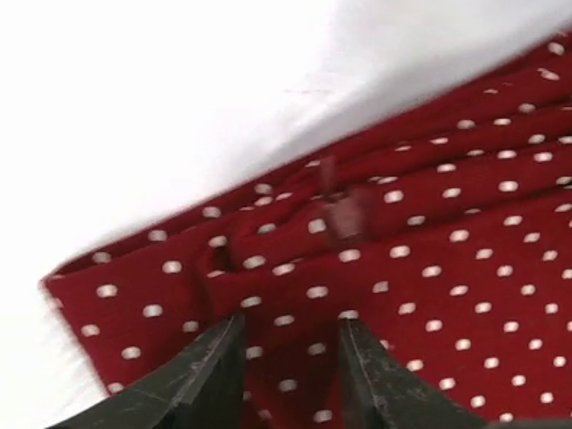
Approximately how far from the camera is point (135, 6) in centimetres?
15.6

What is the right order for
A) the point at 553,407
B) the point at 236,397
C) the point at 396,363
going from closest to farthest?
1. the point at 396,363
2. the point at 236,397
3. the point at 553,407

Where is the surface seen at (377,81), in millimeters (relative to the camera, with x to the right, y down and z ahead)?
(28, -40, 174)

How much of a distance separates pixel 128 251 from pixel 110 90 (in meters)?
0.043

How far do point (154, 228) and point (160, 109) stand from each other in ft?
0.107

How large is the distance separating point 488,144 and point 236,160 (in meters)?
0.076

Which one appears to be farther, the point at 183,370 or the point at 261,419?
the point at 261,419

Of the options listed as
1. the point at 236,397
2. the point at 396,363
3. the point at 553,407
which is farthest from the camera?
the point at 553,407

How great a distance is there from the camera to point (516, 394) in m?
0.179

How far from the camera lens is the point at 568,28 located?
0.185 m

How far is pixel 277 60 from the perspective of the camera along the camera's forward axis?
16.6 centimetres

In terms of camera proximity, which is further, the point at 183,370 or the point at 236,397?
the point at 236,397

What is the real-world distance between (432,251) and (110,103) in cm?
9.9

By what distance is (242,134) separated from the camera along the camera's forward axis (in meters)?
0.167

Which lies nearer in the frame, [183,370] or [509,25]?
[183,370]

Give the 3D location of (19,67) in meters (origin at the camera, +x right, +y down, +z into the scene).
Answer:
(-0.068, -0.037, 0.152)

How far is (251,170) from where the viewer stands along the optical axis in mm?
169

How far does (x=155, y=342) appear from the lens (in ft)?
0.514

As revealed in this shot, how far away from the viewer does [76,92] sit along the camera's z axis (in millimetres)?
155

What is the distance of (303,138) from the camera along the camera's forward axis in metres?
0.171

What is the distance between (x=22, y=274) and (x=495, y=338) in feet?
0.469

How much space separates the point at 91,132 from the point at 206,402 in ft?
0.277

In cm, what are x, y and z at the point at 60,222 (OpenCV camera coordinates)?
(-6.2, 0.2, 15.9)
